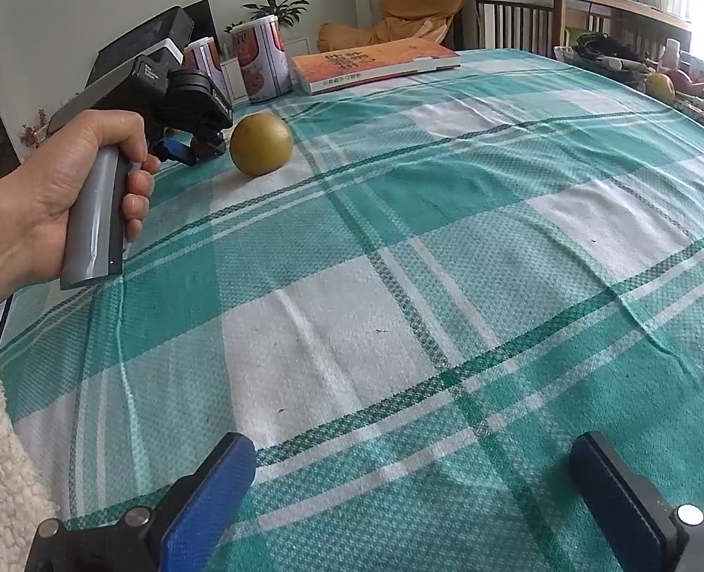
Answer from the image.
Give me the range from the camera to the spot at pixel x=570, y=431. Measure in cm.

9.9 cm.

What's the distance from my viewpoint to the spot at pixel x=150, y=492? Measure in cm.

11.3 cm.

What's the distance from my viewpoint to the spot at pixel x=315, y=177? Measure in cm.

25.2 cm.

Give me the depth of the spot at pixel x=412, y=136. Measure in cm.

27.4 cm.

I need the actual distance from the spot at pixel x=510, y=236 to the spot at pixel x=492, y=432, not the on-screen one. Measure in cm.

10.3 cm.

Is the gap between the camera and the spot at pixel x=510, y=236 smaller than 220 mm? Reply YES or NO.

YES.

